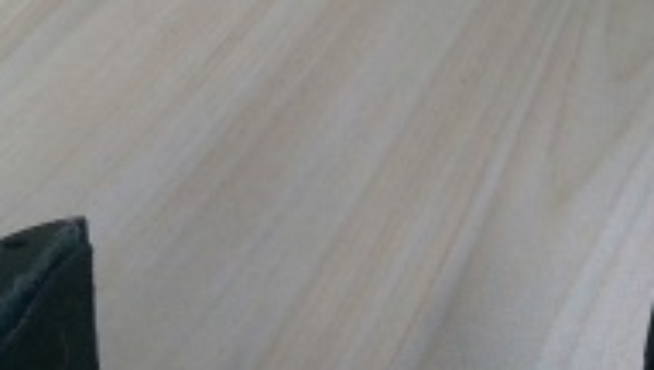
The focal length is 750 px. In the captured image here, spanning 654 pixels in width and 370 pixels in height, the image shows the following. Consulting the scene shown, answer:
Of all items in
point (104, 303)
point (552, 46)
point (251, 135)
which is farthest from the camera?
point (552, 46)

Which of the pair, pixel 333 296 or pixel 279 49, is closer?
pixel 333 296

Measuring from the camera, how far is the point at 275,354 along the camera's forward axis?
138 mm

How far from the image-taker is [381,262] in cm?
15.0

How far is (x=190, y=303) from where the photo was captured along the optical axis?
14.1cm

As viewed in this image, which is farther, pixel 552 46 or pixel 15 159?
pixel 552 46

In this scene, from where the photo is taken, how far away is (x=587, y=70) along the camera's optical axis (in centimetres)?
18.2

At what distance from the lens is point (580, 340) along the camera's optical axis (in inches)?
5.80

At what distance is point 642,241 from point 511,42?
57 millimetres

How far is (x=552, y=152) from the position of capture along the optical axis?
169mm

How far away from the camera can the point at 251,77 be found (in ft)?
0.554

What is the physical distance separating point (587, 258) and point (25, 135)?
0.120 meters

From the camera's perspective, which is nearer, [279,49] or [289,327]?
[289,327]

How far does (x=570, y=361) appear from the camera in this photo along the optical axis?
14.5 cm

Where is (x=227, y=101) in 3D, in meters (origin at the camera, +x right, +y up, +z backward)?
(-0.022, 0.018, -0.165)

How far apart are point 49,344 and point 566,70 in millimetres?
142

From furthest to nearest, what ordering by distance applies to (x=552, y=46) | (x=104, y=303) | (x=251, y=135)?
1. (x=552, y=46)
2. (x=251, y=135)
3. (x=104, y=303)

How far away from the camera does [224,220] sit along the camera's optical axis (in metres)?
0.150

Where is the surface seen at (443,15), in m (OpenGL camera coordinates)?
(0.028, 0.041, -0.185)

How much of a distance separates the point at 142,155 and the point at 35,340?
0.084m

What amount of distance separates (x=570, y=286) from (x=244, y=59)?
3.40 inches

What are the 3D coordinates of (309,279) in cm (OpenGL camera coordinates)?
(-0.3, -1.9, -14.6)

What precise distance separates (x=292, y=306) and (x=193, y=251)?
0.022m
